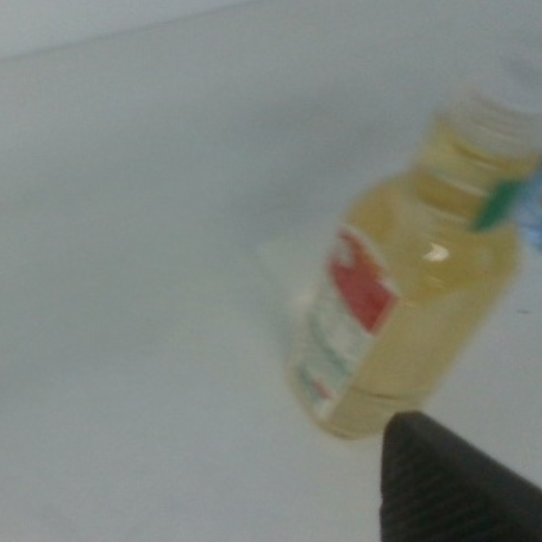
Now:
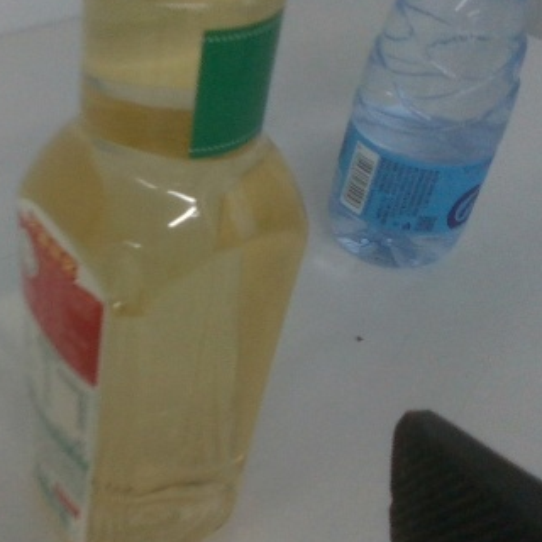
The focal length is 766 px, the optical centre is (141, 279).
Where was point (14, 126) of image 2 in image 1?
[272, 92]
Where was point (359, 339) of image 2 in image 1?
[523, 311]
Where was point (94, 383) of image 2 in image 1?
[373, 334]
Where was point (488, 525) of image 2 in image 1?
on the gripper
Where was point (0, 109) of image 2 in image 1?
[261, 74]
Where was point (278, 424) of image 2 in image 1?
[454, 363]
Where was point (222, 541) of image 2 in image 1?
hidden
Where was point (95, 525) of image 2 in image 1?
[337, 407]
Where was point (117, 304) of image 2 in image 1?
[398, 299]
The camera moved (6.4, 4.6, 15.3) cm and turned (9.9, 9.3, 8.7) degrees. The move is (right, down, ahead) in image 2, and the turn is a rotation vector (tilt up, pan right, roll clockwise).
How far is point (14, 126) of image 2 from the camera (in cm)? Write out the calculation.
In image 1: (272, 92)
Lens distortion: small
Corrected for the turn = (272, 92) rotated by (-9.9, -9.3, -8.7) degrees = (126, 221)
Disparity in x = 126 − 14 = 112 px
Pixels from centre = 126 − 141 = -15 px
Depth = (focal length × move right − pixels from centre × move ahead) / disparity = (766 × 6.4 − (-15) × 15.3) / 112 = (4902.4 − (-229.5)) / 112 = 5131.9 / 112 = 45.8 cm
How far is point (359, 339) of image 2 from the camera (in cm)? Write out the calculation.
In image 1: (523, 311)
Lens distortion: small
Corrected for the turn = (523, 311) rotated by (-9.9, -9.3, -8.7) degrees = (393, 392)
Disparity in y = 392 − 339 = 53 px
Pixels from centre = 392 − 279 = 113 px
Depth = (focal length × move down − pixels from centre × move ahead) / disparity = (766 × 4.6 − 113 × 15.3) / 53 = (3523.6 − 1728.9) / 53 = 1794.7 / 53 = 33.9 cm
